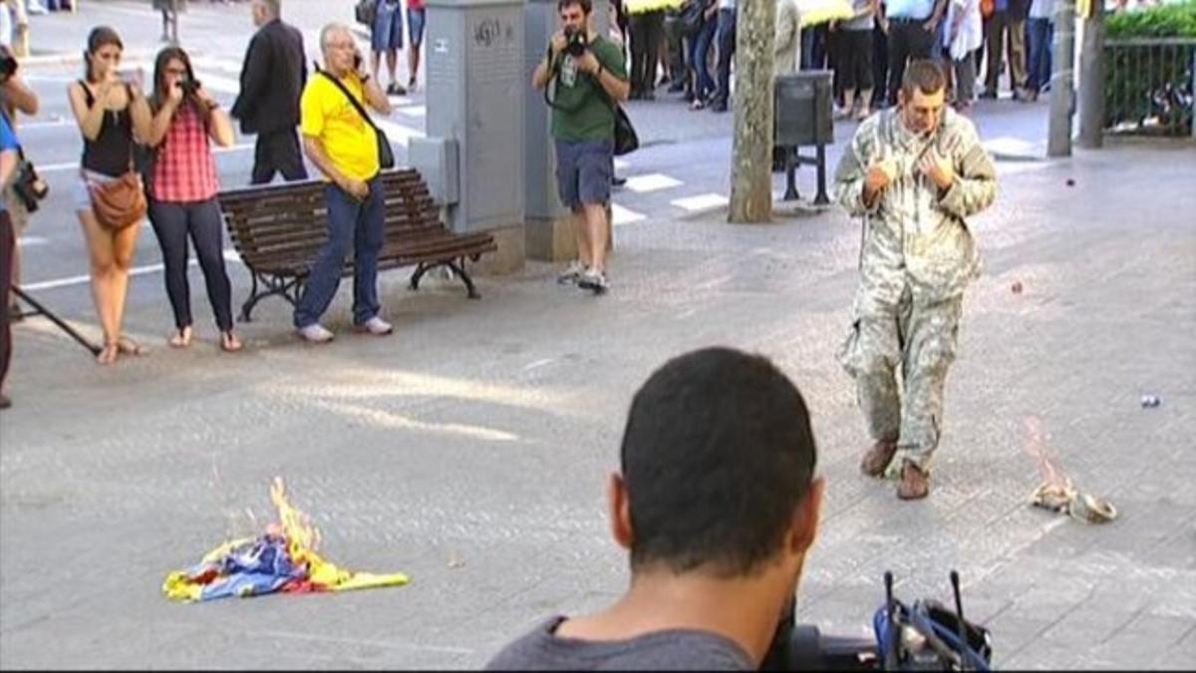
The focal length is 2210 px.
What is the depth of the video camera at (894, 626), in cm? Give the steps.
Opposite edges: (773, 638), (990, 638)
Physical span ≈ 31.0 cm
Span in pixels = 990 - 773 = 217 px
Distance = focal length × physical span / span in pixels = 2210 × 31.0 / 217 = 315.7 cm
